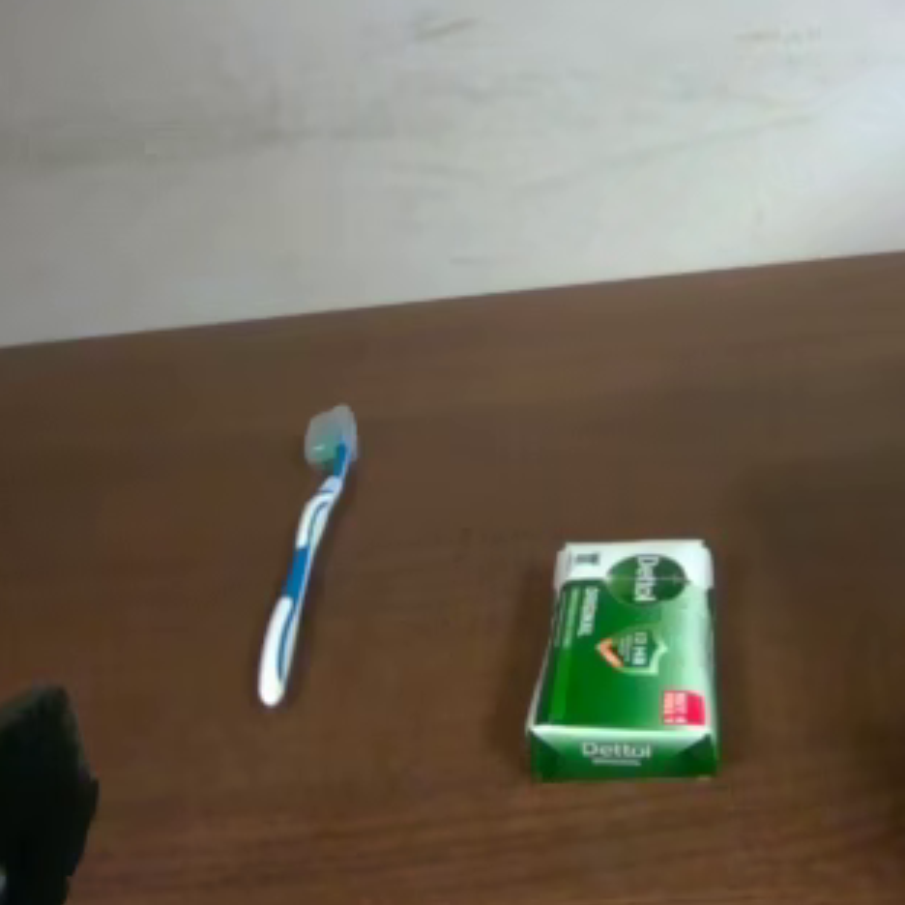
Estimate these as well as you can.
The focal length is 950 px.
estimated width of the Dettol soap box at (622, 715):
0.053 metres
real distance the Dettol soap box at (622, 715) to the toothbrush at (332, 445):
0.231 metres
